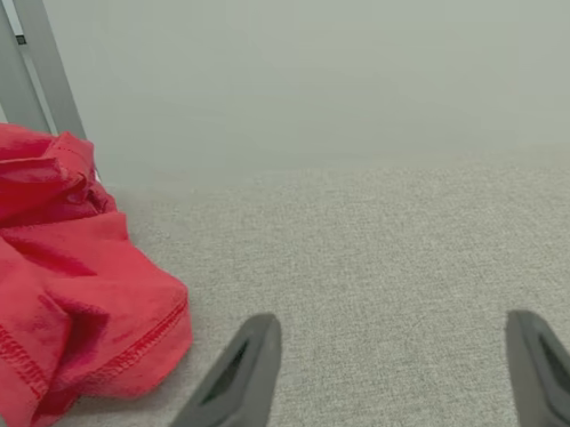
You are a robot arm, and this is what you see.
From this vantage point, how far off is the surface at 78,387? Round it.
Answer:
21 centimeters.
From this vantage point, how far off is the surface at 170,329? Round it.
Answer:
23 centimeters.
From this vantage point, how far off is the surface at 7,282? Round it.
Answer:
21 centimeters.
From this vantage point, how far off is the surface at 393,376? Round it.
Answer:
22 centimeters.
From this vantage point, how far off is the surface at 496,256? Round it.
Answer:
29 centimeters.
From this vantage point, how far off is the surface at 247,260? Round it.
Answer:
31 centimeters.
